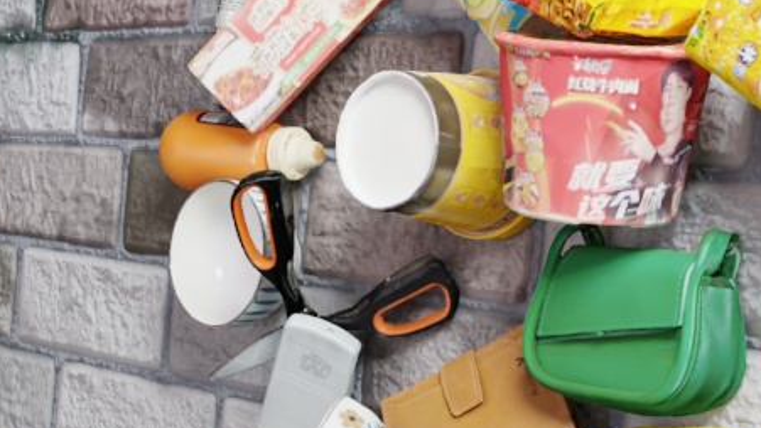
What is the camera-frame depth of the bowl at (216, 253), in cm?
122.0
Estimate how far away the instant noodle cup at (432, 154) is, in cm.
104.6
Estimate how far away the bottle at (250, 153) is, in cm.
123.0
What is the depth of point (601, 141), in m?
0.89
